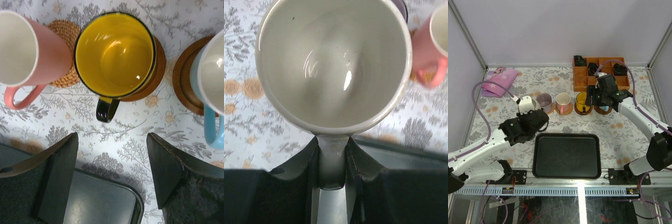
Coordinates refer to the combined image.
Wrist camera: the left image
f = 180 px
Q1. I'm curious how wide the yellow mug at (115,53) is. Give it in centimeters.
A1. 8.6 centimeters wide.

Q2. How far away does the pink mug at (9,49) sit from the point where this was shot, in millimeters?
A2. 234 millimeters.

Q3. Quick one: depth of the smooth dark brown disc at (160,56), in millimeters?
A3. Depth: 256 millimeters.

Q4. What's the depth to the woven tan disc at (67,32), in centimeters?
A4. Maybe 28.8 centimeters.

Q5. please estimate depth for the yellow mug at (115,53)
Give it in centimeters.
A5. The yellow mug at (115,53) sits about 27.0 centimeters away.

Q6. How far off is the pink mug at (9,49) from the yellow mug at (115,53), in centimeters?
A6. They're about 14.3 centimeters apart.

